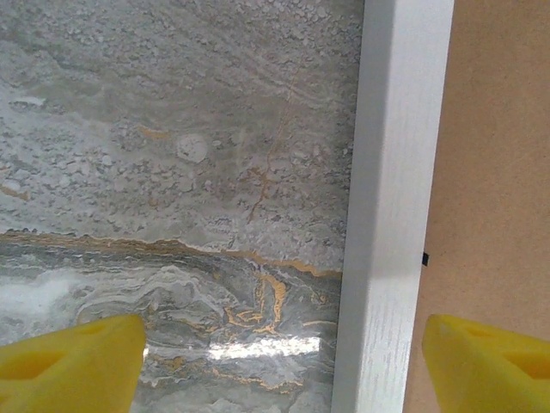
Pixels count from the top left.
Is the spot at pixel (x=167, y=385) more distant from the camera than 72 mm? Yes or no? Yes.
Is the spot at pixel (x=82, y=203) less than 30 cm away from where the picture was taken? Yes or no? Yes.
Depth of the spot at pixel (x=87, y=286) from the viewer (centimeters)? 12.2 cm.
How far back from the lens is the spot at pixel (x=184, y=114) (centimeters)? 11.6 cm.
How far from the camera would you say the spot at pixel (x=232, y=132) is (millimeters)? 119 mm.
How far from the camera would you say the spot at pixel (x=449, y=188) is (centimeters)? 13.5 cm.
